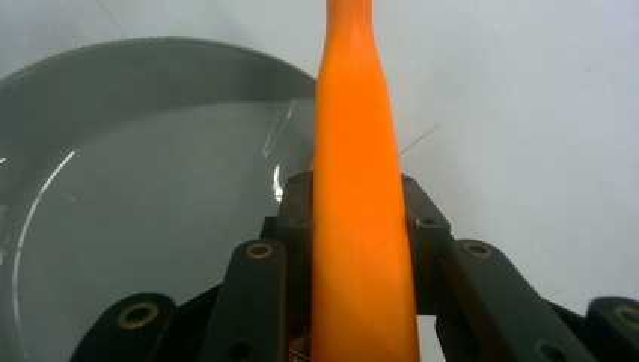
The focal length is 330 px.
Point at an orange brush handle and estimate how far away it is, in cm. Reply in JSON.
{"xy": [365, 315], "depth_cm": 6.8}
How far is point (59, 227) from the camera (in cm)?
14.8
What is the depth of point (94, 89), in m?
0.161
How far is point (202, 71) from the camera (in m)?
0.175
